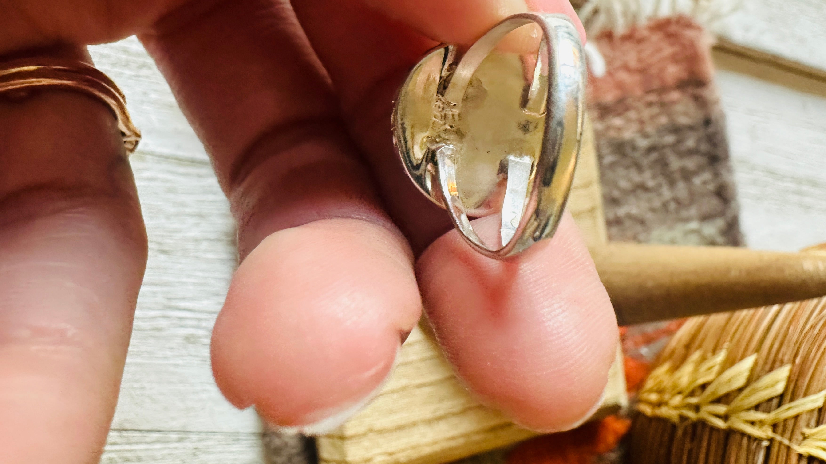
Give the depth of the wooden block at pixel (438, 394) relative to the camera. Report lengths in meters. Digits only.
0.134
closer one? the gold ring band at pixel (20, 80) / the ring shank at pixel (553, 138)
ring shank
In the real world, how wide is the silver ring at pixel (497, 130) (meters)? Digits only.
0.023
What does the ring shank at pixel (553, 138) measure lengthwise (meters)? Digits only.
0.021
